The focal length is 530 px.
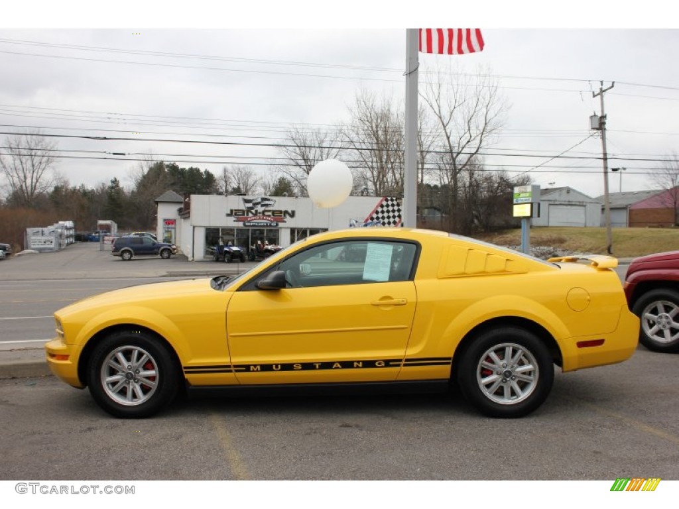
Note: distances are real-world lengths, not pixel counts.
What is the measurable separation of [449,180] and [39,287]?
35.3 metres

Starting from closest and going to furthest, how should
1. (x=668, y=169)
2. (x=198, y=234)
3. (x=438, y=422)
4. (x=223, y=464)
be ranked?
(x=223, y=464), (x=438, y=422), (x=198, y=234), (x=668, y=169)

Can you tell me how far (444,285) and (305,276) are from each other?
112cm

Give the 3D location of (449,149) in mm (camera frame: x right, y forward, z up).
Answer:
(9315, 44344, 8867)

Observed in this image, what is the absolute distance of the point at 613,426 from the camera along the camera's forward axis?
402cm

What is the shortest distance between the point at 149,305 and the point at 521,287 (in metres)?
2.98

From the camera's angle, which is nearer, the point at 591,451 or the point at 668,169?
the point at 591,451

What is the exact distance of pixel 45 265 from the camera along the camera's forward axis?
3139 cm

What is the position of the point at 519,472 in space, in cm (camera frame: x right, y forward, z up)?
(110, 322, -134)

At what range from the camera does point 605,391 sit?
492 centimetres

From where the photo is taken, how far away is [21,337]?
8.25m

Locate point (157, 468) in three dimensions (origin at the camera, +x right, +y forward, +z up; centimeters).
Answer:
(-115, 331, -135)

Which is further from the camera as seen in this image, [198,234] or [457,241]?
[198,234]

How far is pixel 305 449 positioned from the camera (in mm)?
3611

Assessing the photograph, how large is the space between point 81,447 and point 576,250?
37.6 m

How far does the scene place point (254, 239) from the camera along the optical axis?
3303 cm

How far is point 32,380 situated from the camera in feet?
17.5

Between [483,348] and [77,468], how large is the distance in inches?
117

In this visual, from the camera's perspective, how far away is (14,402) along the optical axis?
184 inches

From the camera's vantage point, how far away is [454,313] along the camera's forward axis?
4129 millimetres

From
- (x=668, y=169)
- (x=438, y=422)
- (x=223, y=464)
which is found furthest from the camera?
(x=668, y=169)

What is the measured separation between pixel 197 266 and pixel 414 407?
87.5 ft
